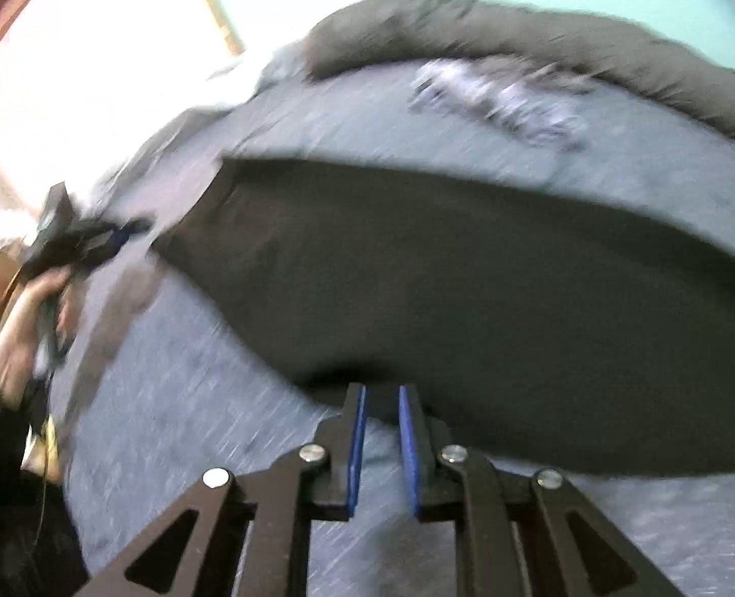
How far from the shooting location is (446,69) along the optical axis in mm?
370

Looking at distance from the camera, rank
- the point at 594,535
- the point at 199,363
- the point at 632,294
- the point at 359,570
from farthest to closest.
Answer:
the point at 199,363 → the point at 632,294 → the point at 359,570 → the point at 594,535

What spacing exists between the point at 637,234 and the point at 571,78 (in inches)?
18.26

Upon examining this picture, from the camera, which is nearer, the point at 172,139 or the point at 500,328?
the point at 500,328

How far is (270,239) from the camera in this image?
261mm

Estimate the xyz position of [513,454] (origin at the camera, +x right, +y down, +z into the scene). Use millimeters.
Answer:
(73, 78, 131)

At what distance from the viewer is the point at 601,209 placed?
188 mm

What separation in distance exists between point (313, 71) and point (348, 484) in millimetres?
954

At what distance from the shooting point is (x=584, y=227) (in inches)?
7.27

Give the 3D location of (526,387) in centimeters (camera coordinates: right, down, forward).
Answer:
(8.1, 4.5, 14.0)

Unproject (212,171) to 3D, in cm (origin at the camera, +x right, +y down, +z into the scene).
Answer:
(-26.6, -21.8, 45.5)

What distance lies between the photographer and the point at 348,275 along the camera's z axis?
8.48 inches

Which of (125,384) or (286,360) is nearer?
(286,360)

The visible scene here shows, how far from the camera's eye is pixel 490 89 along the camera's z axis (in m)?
0.31

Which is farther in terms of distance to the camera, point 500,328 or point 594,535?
point 500,328

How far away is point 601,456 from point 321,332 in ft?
0.59

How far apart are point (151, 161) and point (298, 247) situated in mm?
852

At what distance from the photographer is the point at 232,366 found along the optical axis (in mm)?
215

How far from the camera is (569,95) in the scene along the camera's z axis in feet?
1.21

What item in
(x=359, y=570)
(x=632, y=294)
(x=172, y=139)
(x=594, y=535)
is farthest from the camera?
(x=172, y=139)

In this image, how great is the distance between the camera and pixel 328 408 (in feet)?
0.58

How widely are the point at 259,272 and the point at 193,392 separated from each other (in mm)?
111

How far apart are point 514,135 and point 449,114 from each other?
0.11 metres
